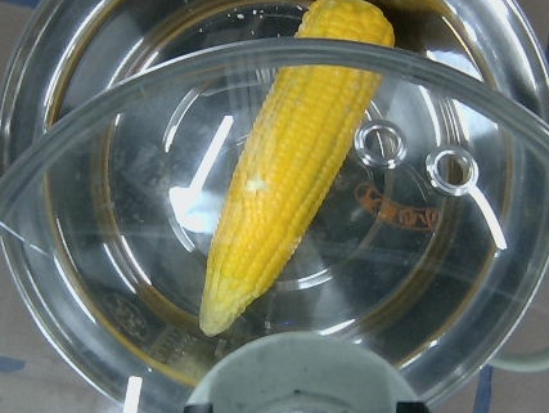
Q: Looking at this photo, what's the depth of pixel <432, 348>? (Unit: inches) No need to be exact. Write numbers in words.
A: Eleven inches
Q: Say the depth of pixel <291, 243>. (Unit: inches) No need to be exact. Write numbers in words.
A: Twelve inches
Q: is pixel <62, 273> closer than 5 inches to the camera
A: No
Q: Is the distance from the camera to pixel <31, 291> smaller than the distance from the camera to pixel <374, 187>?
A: Yes
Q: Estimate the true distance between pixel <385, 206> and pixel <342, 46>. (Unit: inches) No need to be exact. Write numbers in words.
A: Four inches
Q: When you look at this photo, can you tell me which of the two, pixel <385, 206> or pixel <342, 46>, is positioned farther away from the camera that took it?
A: Pixel <385, 206>
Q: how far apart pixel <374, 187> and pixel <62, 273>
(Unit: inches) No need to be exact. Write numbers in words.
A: Five inches
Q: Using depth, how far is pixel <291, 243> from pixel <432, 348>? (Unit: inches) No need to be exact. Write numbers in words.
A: Three inches
